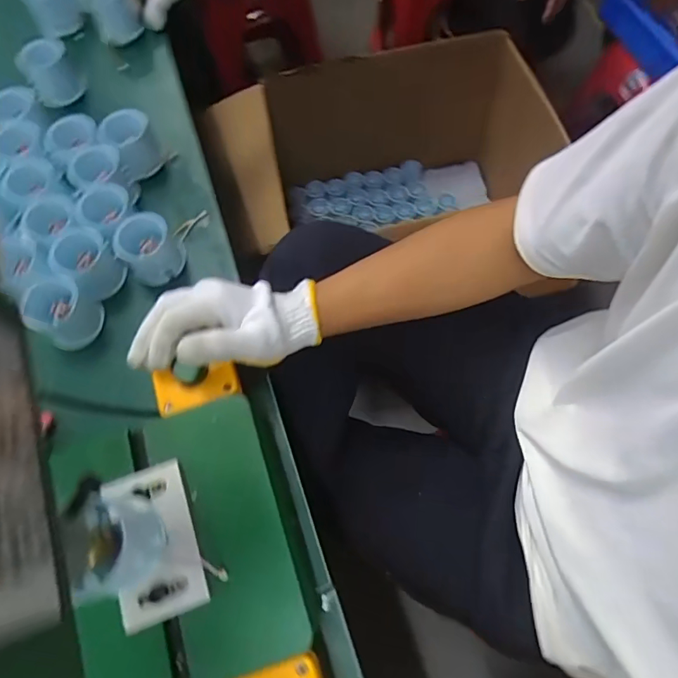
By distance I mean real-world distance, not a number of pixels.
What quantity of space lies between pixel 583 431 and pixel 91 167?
1.841 feet

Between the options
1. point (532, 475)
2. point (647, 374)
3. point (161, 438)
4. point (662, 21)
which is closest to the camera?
point (647, 374)

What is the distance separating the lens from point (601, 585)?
374 millimetres

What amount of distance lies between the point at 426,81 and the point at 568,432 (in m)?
1.102

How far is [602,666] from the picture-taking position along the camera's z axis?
17.38 inches

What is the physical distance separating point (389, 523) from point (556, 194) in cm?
41.0

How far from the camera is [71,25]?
2.139 ft

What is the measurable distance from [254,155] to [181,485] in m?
0.810

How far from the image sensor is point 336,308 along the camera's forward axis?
45.0 cm

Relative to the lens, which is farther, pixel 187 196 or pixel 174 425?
pixel 187 196

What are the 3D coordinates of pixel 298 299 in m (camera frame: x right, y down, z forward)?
(-0.038, -0.037, 0.438)

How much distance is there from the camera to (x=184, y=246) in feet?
1.690

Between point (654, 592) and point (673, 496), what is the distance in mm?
75

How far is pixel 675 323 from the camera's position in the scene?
27.4 centimetres

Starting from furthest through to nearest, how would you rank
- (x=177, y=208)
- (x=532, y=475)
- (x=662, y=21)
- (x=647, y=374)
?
(x=662, y=21) > (x=177, y=208) > (x=532, y=475) > (x=647, y=374)

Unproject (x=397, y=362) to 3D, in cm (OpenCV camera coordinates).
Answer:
(7.0, 2.8, 55.8)

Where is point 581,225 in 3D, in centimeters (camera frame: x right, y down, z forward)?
(17.9, -8.4, 34.8)

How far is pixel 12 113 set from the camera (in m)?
0.548

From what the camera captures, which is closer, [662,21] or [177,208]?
[177,208]

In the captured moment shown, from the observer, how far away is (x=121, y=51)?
0.645m

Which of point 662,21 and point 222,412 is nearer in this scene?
point 222,412

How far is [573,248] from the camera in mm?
364

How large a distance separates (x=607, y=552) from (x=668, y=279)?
0.723 feet
